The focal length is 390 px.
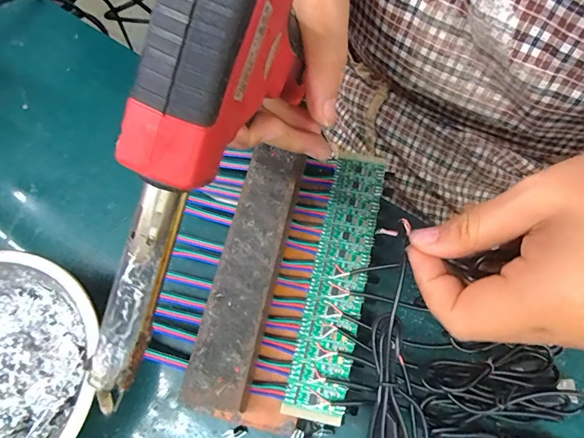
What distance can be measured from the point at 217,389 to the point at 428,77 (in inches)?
8.71

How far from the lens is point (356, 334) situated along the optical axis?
226mm

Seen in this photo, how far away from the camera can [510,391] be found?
7.92 inches

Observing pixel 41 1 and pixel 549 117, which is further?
pixel 41 1

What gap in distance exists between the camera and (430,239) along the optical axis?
0.605 ft

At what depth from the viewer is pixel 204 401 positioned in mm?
202

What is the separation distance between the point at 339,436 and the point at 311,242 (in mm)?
112

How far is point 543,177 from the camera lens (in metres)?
0.153

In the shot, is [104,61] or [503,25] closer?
[503,25]

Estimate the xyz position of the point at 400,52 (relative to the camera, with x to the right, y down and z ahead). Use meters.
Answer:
(0.070, -0.106, 0.246)

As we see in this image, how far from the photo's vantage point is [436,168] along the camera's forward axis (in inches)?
12.27

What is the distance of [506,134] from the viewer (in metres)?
0.283

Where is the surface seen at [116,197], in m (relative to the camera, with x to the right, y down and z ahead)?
(-0.123, -0.015, 0.294)

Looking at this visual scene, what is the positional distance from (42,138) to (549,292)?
0.338m

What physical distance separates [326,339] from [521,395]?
4.28 inches

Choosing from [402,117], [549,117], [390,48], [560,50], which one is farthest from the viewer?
[402,117]

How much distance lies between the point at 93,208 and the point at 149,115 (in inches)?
7.45

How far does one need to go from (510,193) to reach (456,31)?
0.371 feet

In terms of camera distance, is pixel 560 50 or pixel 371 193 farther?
pixel 371 193

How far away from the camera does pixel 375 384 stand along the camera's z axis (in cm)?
21.2

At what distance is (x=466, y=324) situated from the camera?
156 millimetres

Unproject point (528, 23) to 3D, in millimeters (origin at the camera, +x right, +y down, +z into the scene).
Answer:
(121, -99, 190)

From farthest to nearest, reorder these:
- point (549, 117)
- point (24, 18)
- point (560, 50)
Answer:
point (24, 18) > point (549, 117) > point (560, 50)
